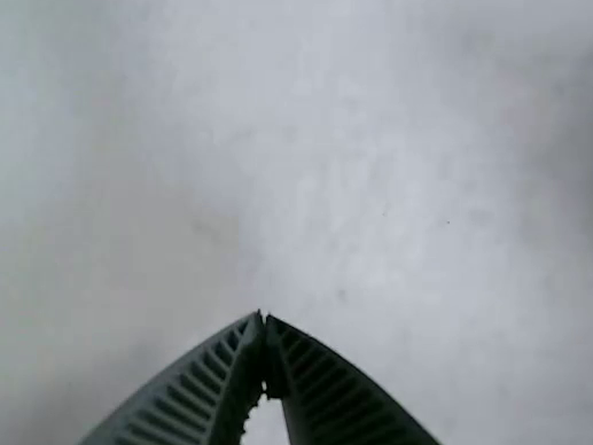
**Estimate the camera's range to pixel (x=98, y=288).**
about 16.3 cm

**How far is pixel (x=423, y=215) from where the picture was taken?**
about 16.0 cm

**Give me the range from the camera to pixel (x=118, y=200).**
about 16.5 cm

